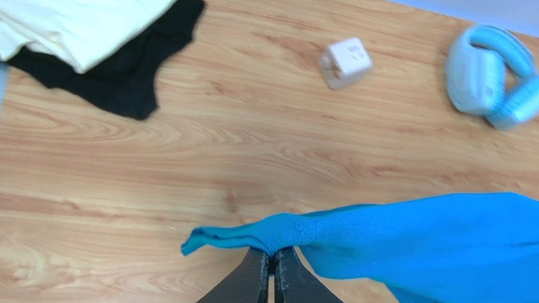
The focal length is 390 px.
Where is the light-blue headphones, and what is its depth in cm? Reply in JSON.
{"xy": [477, 64], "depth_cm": 65.0}
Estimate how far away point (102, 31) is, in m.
0.529
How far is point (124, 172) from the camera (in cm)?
54.3
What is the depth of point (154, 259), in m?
0.525
